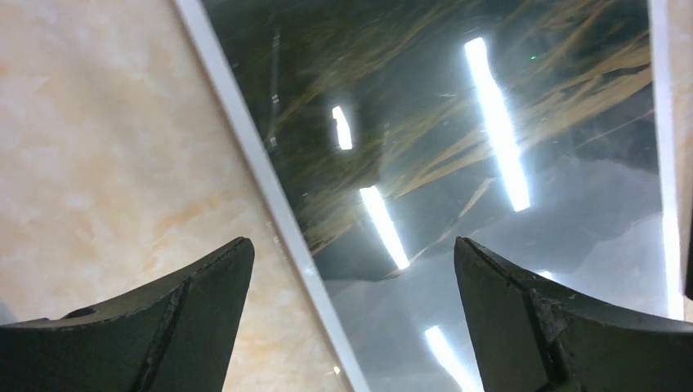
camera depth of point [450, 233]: 266mm
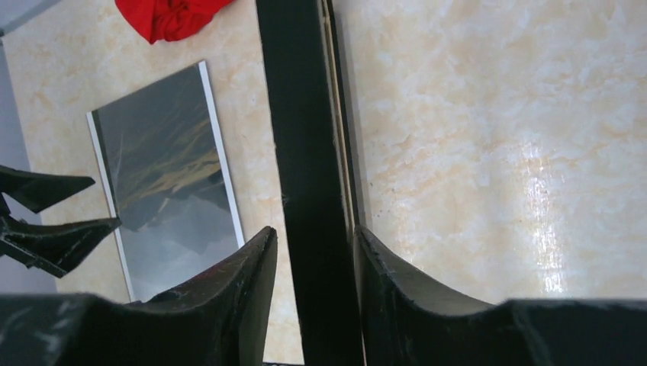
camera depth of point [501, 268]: 383mm
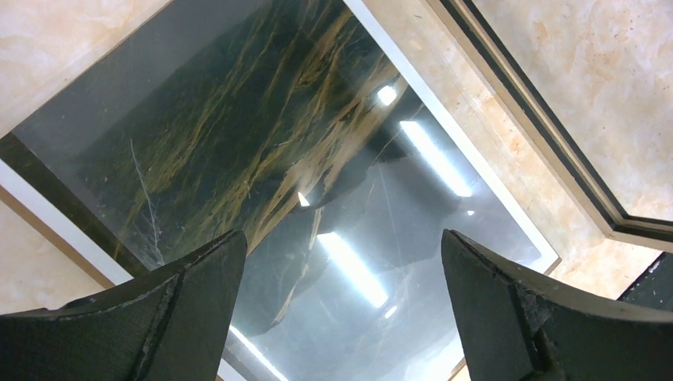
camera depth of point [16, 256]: 251mm
